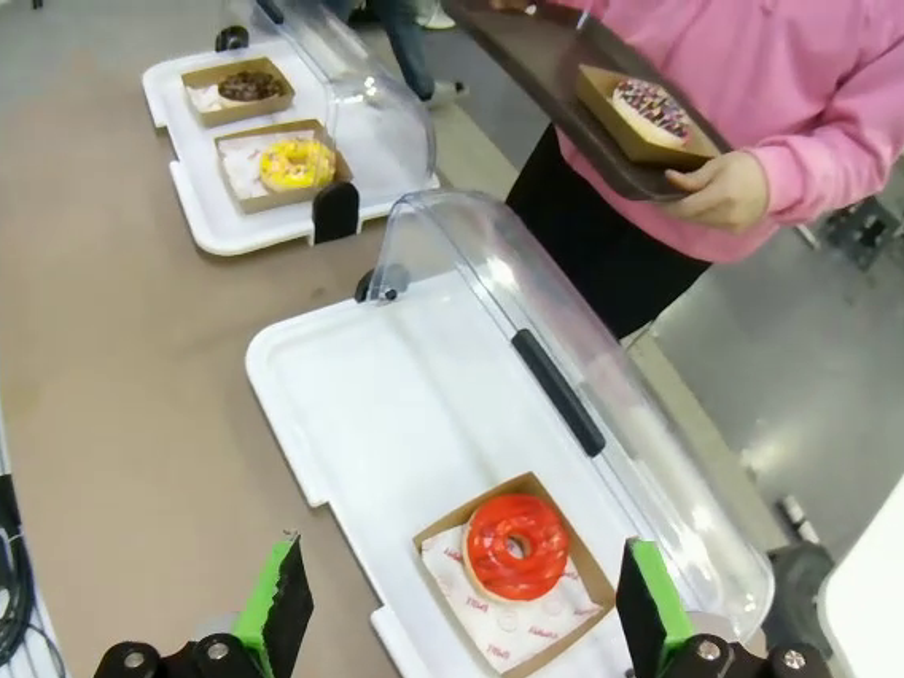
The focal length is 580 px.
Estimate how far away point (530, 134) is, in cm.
242.4
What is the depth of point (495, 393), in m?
0.572
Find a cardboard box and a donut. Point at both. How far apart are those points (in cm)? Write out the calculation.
Cardboard box: pixel (526, 484), depth ≈ 50.2 cm
Donut: pixel (516, 533), depth ≈ 47.3 cm
Offset in the image plane ≈ 3.9 cm
Depth offset = 50.2 - 47.3 = 2.9 cm
Distance = √(offset in the image plane² + depth offset²) = √(3.9² + 2.9²) = 4.9 cm
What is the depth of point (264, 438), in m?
0.500
